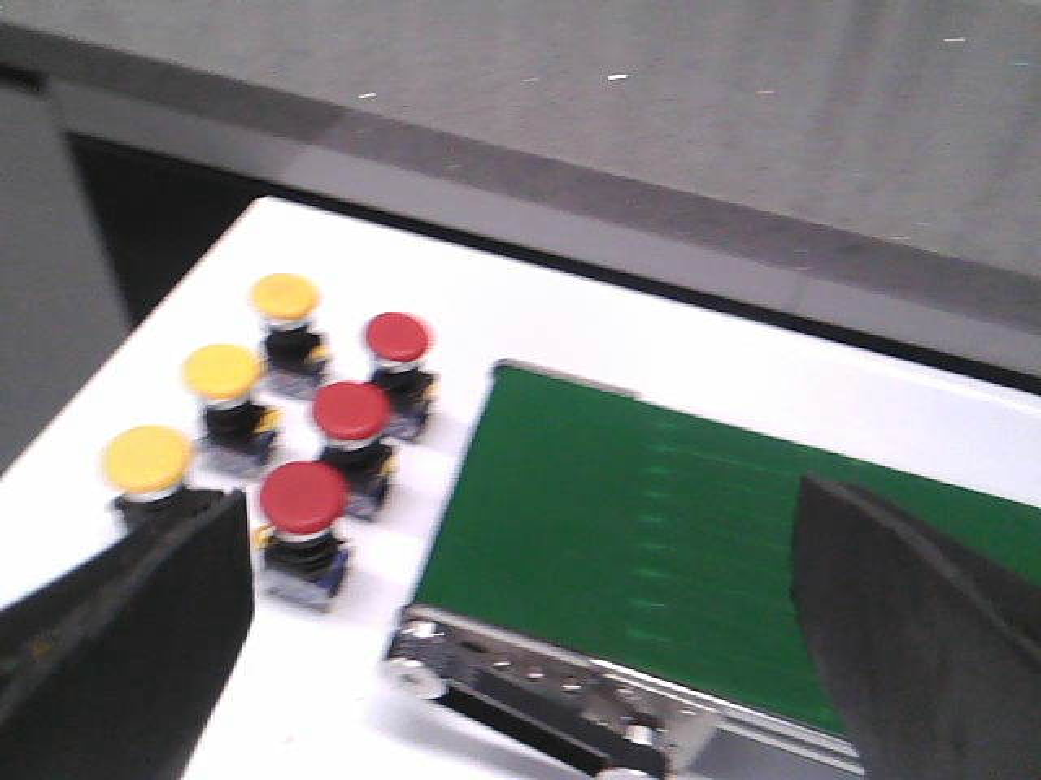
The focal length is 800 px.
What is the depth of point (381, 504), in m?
0.43
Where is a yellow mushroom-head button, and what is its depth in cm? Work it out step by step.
Location: (283, 296)
Edges: (251, 296), (317, 296)
Apparent size = 317 - 251 = 66 px
Physical size ~ 3.5 cm
Distance from the camera = focal length * physical size / apparent size = 800 * 3.5 / 66 = 42.4 cm
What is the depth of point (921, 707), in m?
0.08
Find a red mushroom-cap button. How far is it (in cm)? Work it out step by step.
Location: (301, 494)
Edges: (261, 498), (347, 498)
Apparent size = 347 - 261 = 86 px
Physical size ~ 3.6 cm
Distance from the camera = focal length * physical size / apparent size = 800 * 3.6 / 86 = 33.5 cm
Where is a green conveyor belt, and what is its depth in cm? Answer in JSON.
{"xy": [615, 528], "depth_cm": 36.5}
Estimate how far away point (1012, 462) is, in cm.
52.0
